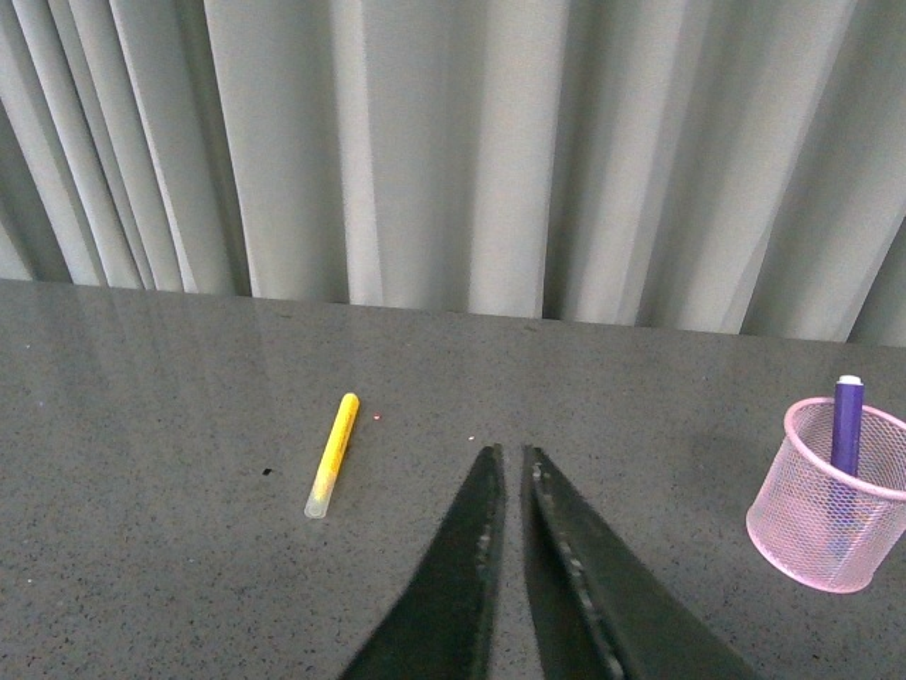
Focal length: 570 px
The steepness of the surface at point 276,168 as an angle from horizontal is 84°.
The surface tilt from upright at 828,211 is 3°.
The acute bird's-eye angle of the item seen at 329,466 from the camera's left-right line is 86°.
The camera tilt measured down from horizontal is 30°.
